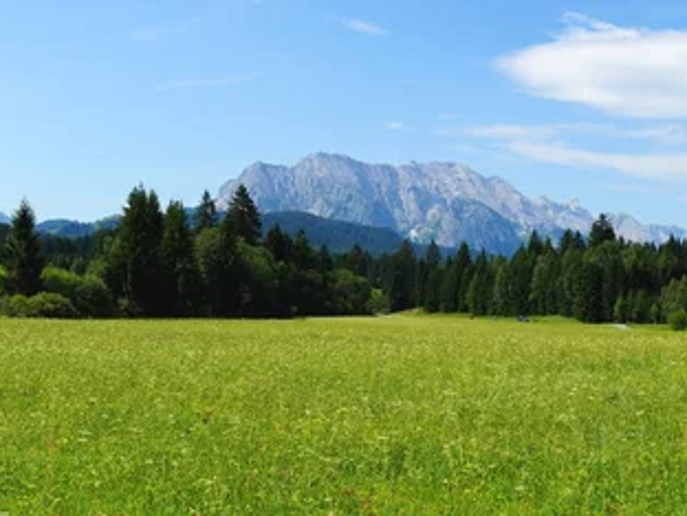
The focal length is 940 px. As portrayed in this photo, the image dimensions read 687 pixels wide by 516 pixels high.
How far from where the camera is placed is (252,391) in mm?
25258

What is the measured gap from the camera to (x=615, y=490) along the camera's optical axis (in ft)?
41.0

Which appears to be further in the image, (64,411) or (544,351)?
(544,351)

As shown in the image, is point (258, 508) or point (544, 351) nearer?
point (258, 508)

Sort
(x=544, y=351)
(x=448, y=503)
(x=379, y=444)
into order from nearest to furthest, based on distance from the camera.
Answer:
(x=448, y=503), (x=379, y=444), (x=544, y=351)

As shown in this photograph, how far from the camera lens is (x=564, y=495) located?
1219 cm

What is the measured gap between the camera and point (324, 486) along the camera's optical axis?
44.1ft

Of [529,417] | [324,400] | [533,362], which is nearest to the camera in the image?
[529,417]

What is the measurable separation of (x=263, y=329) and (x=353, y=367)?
4012 centimetres

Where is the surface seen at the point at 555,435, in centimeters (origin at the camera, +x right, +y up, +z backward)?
(387, -325, -1694)

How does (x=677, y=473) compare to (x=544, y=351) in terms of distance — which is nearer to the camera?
(x=677, y=473)

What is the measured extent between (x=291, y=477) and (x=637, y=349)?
31.5m

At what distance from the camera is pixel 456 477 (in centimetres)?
1371

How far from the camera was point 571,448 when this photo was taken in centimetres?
1548

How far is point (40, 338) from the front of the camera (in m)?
50.7

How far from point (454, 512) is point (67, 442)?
837cm

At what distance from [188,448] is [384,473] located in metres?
3.82

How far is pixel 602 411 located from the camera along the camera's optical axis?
19.9 meters

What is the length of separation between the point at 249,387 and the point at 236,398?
2.34 meters

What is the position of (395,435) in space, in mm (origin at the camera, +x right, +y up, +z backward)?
(956, -3259, -17379)

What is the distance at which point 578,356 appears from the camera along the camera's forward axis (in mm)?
36830

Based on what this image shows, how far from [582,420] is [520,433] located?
2.05 metres

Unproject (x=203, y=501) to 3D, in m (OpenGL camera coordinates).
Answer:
(-1.81, -3.20, -12.75)
